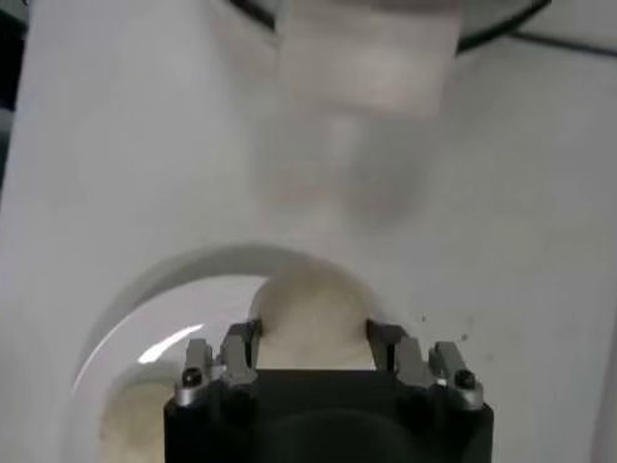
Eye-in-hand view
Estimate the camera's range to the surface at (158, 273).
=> 37.3 centimeters.
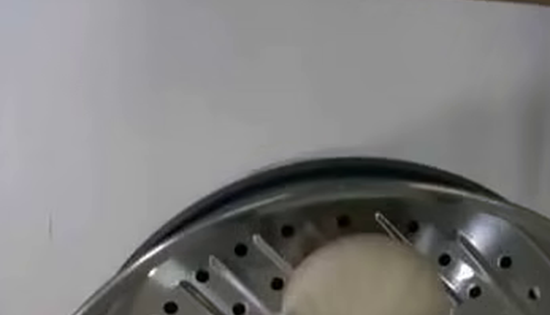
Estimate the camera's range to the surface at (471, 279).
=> 26.0 centimeters.
